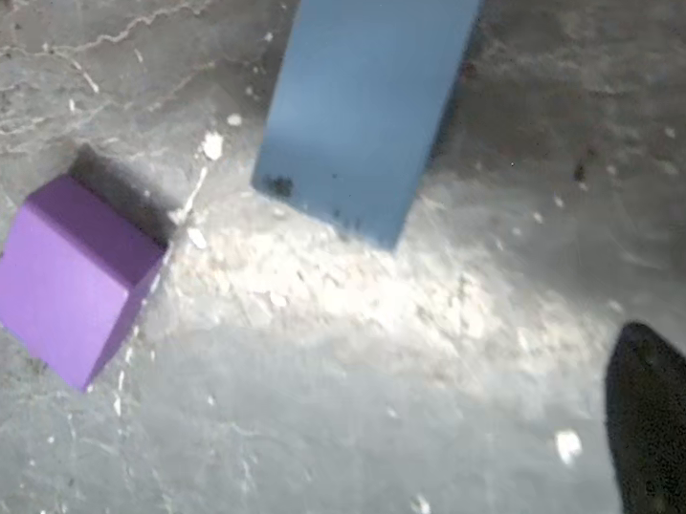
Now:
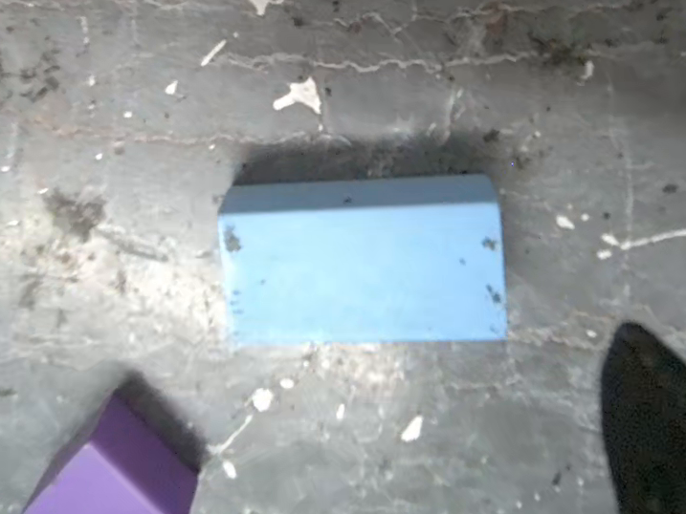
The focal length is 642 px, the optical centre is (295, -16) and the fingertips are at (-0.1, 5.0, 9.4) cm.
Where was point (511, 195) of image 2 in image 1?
out of view
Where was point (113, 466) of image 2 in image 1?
[70, 243]
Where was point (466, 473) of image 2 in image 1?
[461, 187]
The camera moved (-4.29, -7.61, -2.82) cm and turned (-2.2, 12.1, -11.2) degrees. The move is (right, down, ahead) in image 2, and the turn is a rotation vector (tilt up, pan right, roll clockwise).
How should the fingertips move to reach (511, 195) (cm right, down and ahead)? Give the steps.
Match in image 1: out of view, so can't triangulate
Depth by eye: about 14.6 cm
Right of the camera: about 4.9 cm
Down from the camera: about 4.5 cm
From the fingertips = (right, down, depth) - fingertips = (4.9, 4.5, 14.6) - (-0.1, 5.0, 9.4) = (5.0, -0.5, 5.2) cm
Between the fingers? no
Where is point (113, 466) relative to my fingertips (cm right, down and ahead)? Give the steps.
Match in image 1: (70, 243)
Lens distortion: small
With the camera's turn undone = (70, 243) rotated by (2.2, -12.1, 11.2) degrees = (-142, 175)
Parallax in y = 175 - 466 = -291 px
Pixels from centre = 175 - (-16) = 191 px
Depth = (focal length * move down - pixels from centre * move ahead) / parallax = (642 * (-7.61) - 191 * (-2.82)) / (-291) = (-4885.62 - (-538.62)) / (-291) = -4347 / (-291) = 14.9 cm
Right of the camera: about -4.2 cm
Down from the camera: about 10.5 cm
From the fingertips = (right, down, depth) - fingertips = (-4.2, 10.5, 14.9) - (-0.1, 5.0, 9.4) = (-4.1, 5.5, 5.5) cm
Between the fingers? no
